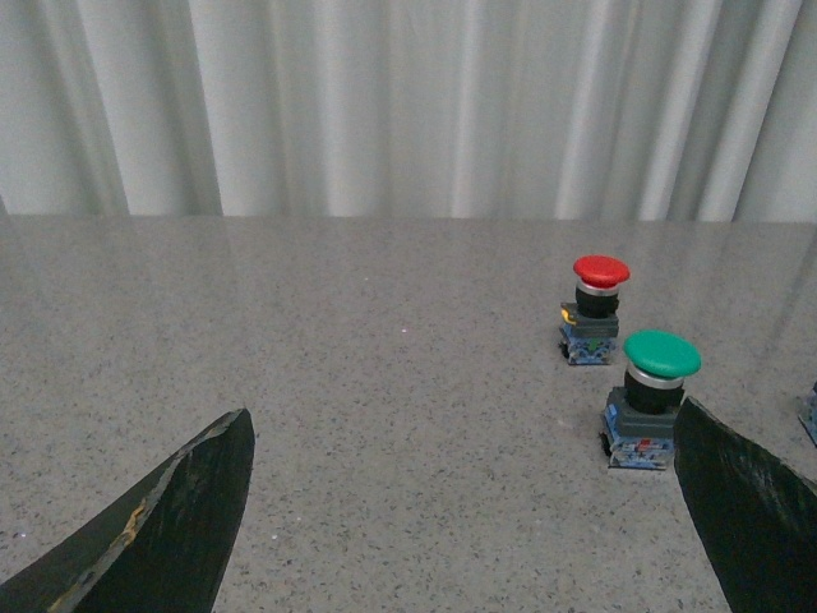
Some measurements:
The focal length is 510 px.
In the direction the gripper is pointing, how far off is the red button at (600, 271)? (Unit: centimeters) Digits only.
24.2
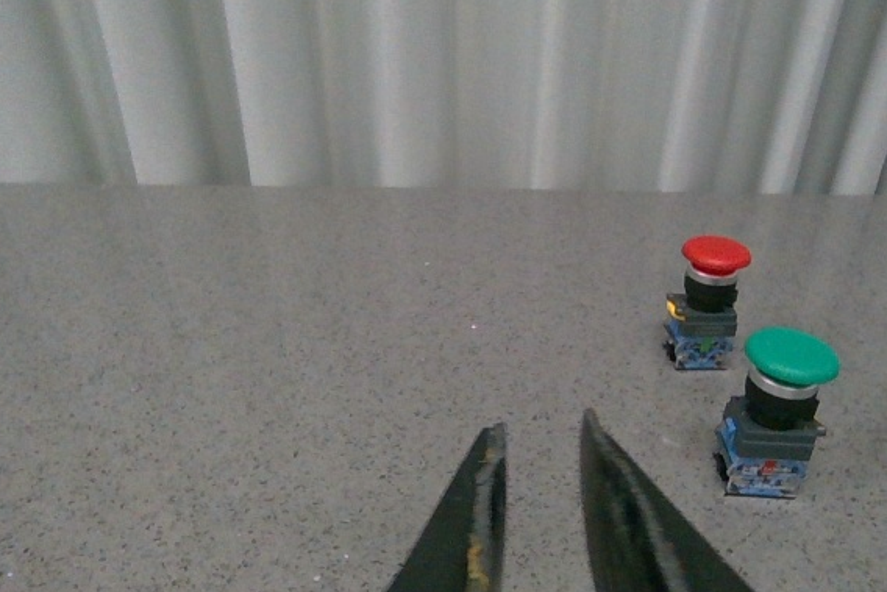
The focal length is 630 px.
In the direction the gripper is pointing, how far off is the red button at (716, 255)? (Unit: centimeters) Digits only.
24.1
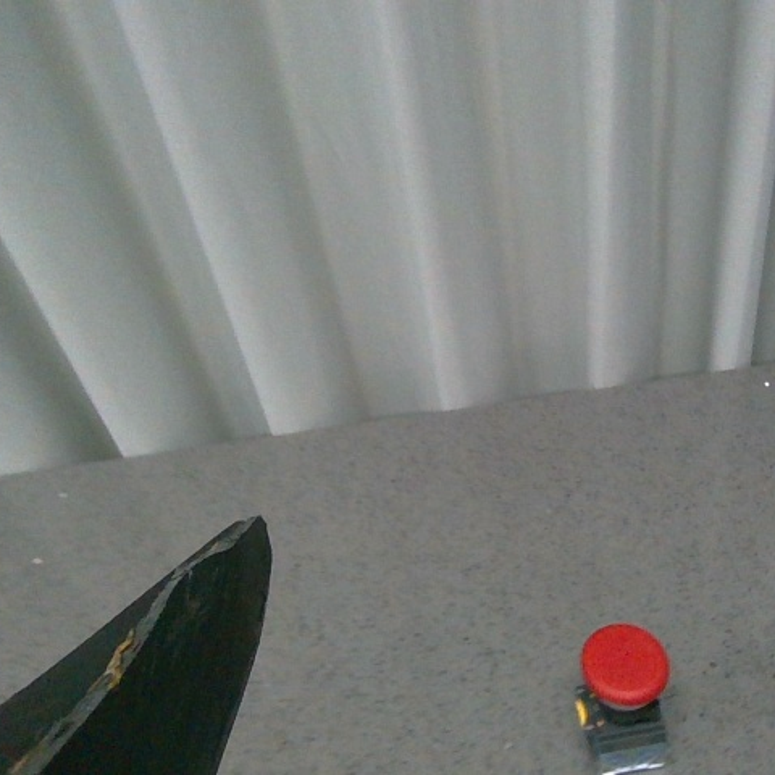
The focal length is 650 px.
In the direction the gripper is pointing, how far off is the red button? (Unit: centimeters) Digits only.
11.0
